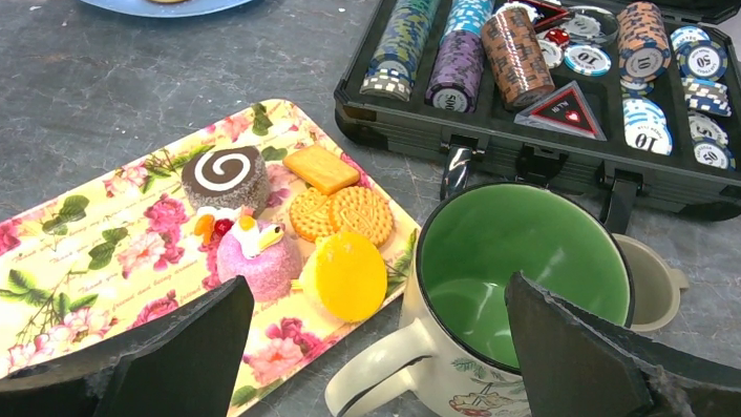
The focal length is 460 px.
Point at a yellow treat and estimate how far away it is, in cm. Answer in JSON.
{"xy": [312, 161], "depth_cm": 35.5}
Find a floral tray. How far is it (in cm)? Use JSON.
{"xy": [86, 266], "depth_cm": 31.0}
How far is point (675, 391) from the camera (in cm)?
6.4
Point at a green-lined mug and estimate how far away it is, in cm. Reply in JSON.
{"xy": [507, 228], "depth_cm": 25.9}
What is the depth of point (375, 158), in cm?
38.4
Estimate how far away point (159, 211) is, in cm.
33.9
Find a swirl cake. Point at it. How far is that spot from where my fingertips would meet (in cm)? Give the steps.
Where the fingertips would meet: at (378, 287), depth ≈ 15.0 cm
Swirl cake: at (226, 173), depth ≈ 31.7 cm
Forward = object depth - fingertip depth = 31.7 - 15.0 = 16.7 cm
Right of the fingertips ≈ -10.8 cm
Down from the fingertips ≈ -6.0 cm
Distance = √(forward² + right² + down²) = √(16.7² + (-10.8)² + (-6.0)²) = 20.8 cm
